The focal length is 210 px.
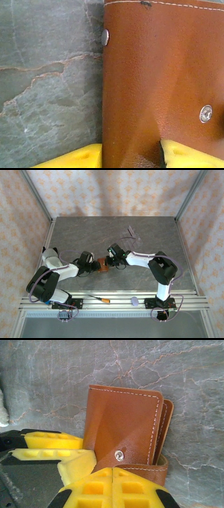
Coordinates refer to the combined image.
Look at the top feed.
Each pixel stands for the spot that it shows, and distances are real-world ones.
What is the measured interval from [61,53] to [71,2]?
2.0 cm

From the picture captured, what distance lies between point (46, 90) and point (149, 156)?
4.9 cm

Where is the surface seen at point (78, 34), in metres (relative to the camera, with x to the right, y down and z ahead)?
(-0.014, -0.020, 0.087)

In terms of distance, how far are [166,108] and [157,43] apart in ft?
0.090

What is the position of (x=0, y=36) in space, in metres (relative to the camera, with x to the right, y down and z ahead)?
(-0.037, -0.016, 0.074)

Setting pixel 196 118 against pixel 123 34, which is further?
pixel 196 118

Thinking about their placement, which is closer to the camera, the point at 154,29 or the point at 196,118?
the point at 154,29

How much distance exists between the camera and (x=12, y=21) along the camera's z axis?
0.246ft

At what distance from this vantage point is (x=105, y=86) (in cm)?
8.6

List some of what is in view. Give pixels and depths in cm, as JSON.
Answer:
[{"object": "card holder", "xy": [172, 67], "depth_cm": 8.4}]

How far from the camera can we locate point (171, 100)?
0.288 feet

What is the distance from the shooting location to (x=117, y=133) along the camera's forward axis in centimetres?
8.4

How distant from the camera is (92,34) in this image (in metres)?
0.089

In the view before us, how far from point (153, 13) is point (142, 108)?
3.6 centimetres

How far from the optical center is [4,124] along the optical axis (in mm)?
79

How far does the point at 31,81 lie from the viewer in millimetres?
81

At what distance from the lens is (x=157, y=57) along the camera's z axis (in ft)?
0.262
